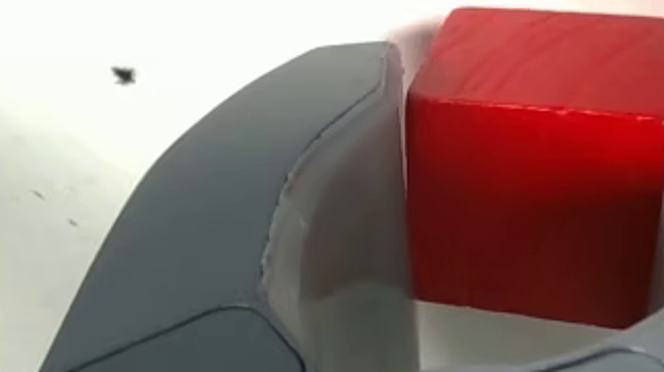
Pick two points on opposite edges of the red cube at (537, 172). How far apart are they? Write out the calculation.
Actual span ≈ 5.4 cm
Edges: (528, 314), (548, 11)
Span in pixels = √((548 − 528)² + (314 − 11)²) = 304 px
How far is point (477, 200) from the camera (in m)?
0.126
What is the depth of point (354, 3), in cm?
15.9
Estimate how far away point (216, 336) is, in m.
0.076
